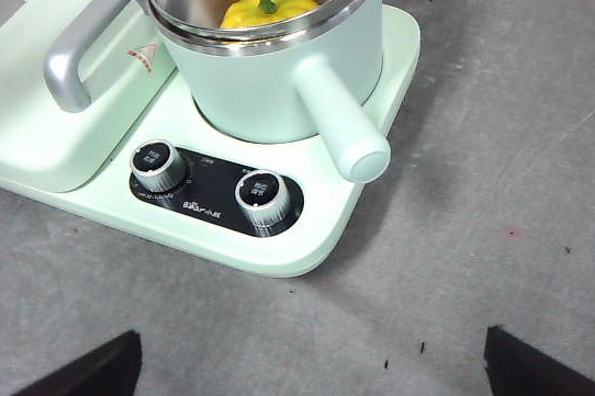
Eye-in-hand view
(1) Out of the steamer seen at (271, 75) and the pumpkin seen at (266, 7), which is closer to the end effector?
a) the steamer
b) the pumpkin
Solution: a)
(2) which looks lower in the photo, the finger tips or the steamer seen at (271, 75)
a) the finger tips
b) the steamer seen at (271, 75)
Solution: a)
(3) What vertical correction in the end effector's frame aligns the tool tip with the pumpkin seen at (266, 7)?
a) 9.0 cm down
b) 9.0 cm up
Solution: b)
